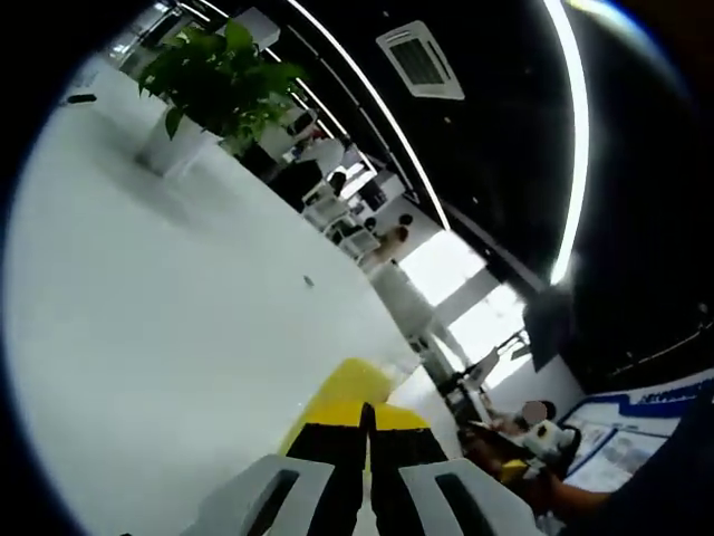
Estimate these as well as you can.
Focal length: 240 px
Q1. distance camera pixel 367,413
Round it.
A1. 9 centimeters

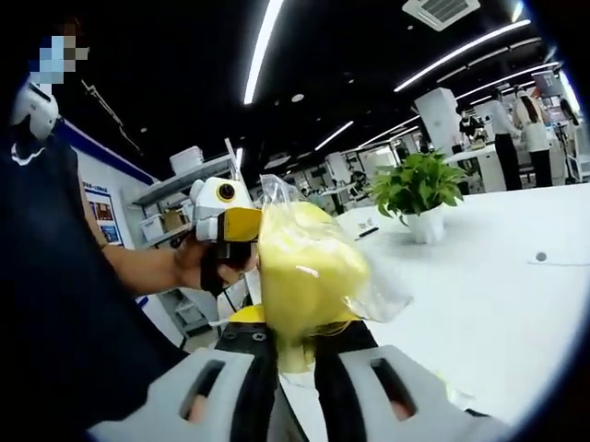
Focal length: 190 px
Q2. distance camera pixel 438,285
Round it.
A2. 37 centimeters

